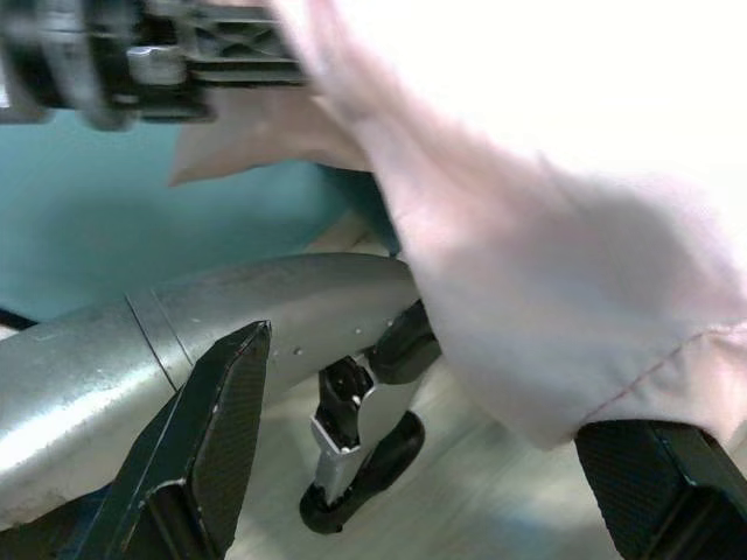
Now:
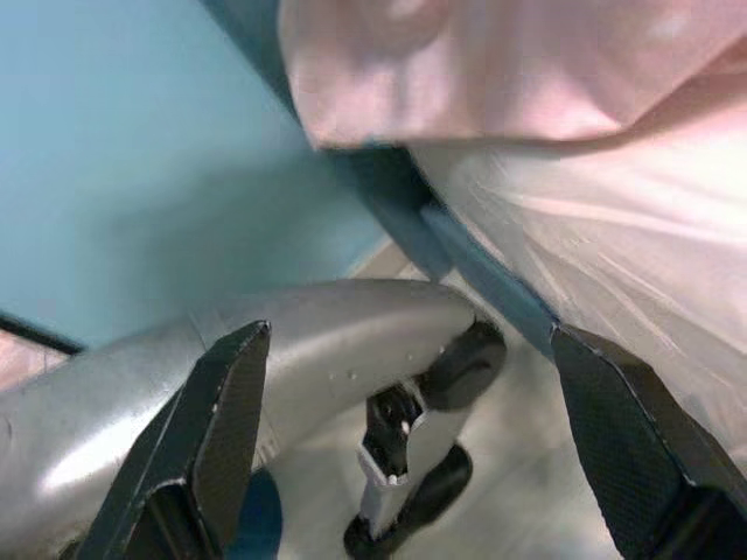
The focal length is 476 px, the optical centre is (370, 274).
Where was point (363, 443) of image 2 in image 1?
[316, 416]
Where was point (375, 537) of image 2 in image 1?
[330, 504]
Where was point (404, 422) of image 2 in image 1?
[355, 395]
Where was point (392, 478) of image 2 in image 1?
[345, 450]
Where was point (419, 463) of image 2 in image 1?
[371, 434]
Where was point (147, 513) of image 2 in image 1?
on the gripper
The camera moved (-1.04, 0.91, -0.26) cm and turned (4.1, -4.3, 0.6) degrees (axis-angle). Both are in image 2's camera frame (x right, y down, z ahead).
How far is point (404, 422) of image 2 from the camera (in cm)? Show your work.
Match in image 1: (355, 395)
Lens distortion: small
Corrected for the turn = (355, 395) rotated by (-4.1, 4.3, -0.6) degrees = (392, 432)
Parallax in x = 392 - 404 = -12 px
Pixels from centre = 392 - 370 = 22 px
Depth = (focal length * move right - pixels from centre * move ahead) / parallax = (476 * (-1.04) - 22 * (-0.26)) / (-12) = (-495.04 - (-5.72)) / (-12) = -489.32 / (-12) = 40.8 cm
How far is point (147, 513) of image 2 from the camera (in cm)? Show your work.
Match in image 1: it moves with the camera, so can't triangulate
Depth ≈ 6.6 cm
